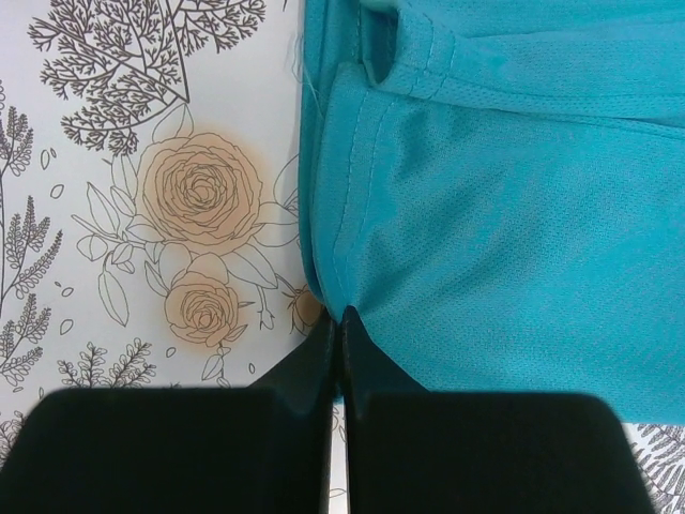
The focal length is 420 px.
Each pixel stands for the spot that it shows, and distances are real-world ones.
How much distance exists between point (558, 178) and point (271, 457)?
0.14 m

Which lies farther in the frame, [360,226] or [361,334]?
[360,226]

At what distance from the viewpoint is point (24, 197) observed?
0.14 m

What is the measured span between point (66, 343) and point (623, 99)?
0.666 ft

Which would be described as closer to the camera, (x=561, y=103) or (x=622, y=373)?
(x=561, y=103)

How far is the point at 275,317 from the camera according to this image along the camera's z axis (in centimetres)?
15.2

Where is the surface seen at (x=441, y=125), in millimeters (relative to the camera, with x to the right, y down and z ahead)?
(31, -43, 132)

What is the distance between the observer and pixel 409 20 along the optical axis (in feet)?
0.36

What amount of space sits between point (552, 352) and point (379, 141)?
0.332 ft

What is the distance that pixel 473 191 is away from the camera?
0.454 ft

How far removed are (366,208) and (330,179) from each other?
0.050 ft

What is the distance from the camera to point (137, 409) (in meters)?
0.03

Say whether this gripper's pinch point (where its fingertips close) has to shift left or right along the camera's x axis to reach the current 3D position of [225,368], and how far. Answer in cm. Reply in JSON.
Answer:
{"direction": "left", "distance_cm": 4.2}

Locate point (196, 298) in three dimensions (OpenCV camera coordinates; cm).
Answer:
(-5.2, 1.3, 14.8)

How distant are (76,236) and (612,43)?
0.18 m

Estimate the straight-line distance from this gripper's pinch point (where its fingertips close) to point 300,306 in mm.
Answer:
14

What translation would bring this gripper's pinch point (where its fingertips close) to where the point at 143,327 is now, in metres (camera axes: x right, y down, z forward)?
(-0.070, 0.004, 0.001)

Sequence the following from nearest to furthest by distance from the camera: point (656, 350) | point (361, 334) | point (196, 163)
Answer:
point (361, 334), point (196, 163), point (656, 350)

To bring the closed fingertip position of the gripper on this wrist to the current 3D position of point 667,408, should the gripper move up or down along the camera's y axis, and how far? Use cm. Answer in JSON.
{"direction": "down", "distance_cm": 3.8}

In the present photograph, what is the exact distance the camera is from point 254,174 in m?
0.14

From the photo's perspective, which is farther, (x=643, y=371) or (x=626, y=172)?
(x=643, y=371)

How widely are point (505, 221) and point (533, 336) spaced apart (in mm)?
46

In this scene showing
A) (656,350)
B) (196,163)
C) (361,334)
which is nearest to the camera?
(361,334)

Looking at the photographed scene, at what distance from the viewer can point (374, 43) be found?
0.406 ft

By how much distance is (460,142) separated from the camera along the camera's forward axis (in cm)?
13.3

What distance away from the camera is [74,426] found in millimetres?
32

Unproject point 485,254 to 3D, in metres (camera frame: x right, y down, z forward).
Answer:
(0.049, -0.003, 0.144)
